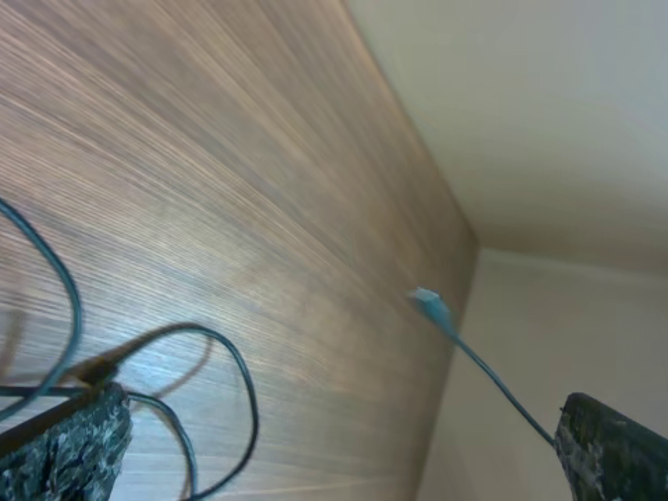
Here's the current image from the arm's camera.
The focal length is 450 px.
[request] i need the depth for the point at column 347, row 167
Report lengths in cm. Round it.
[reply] Close to 53 cm.
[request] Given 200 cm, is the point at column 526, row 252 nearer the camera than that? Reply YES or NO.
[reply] YES
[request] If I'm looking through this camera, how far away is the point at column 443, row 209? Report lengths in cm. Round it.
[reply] It's roughly 79 cm from the lens.
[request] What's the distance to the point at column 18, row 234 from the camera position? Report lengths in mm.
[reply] About 262 mm.
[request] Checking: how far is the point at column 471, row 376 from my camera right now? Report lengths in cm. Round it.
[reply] It's roughly 92 cm from the lens.
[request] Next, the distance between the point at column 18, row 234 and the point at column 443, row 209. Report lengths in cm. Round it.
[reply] roughly 65 cm
